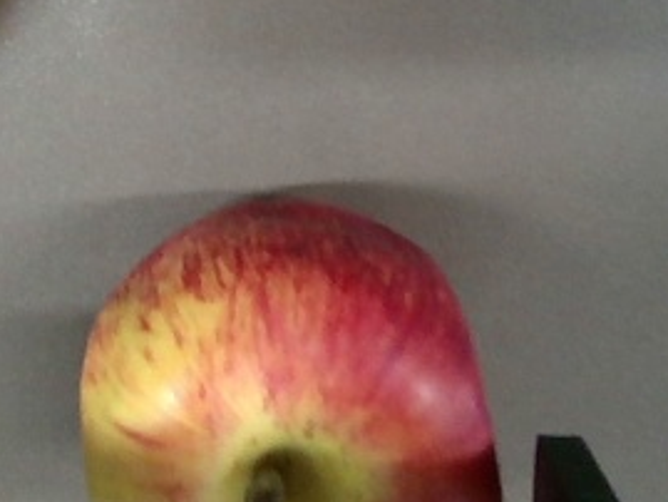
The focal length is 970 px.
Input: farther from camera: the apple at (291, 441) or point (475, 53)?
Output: point (475, 53)
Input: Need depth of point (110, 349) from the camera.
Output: 14.8 cm
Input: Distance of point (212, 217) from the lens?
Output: 18.3 cm
